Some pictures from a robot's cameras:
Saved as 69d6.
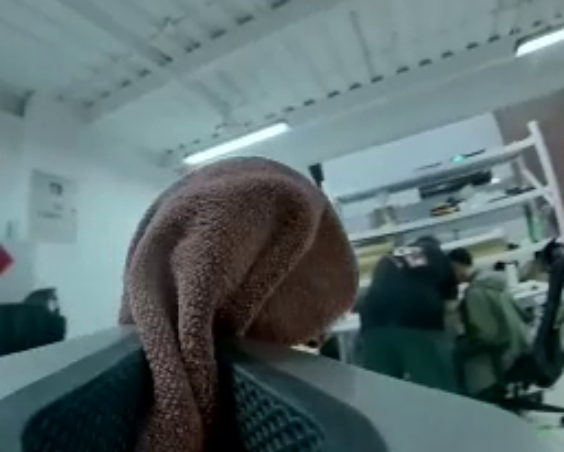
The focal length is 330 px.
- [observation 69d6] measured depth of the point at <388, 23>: 290 cm
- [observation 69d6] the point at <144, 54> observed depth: 259 cm
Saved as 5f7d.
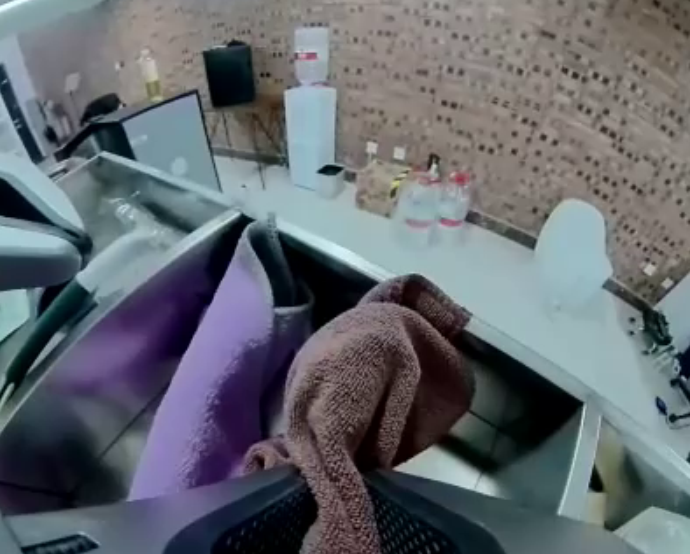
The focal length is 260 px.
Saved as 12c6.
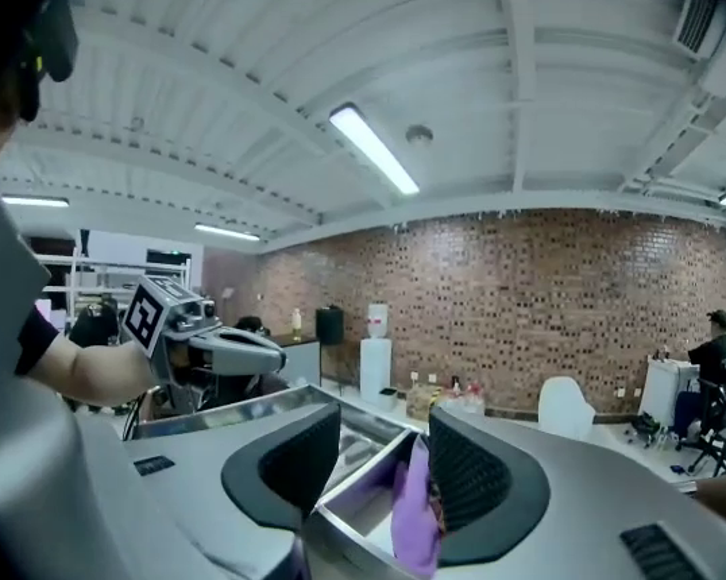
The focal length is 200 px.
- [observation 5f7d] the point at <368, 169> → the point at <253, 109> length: 155 cm
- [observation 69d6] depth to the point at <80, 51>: 256 cm
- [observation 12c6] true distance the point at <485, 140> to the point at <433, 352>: 291 cm
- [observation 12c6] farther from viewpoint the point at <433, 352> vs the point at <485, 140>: The point at <433, 352>
